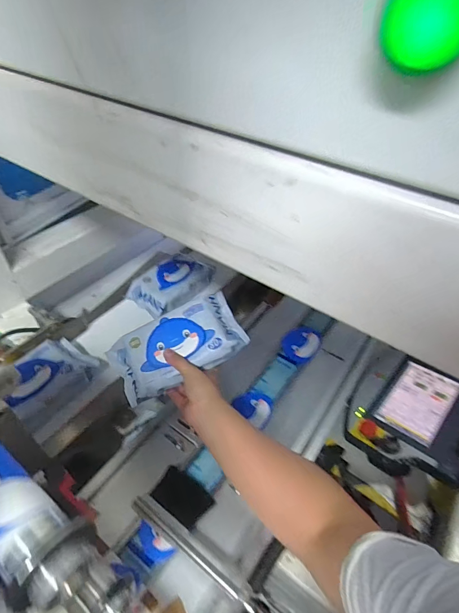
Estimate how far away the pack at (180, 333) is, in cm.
58.0
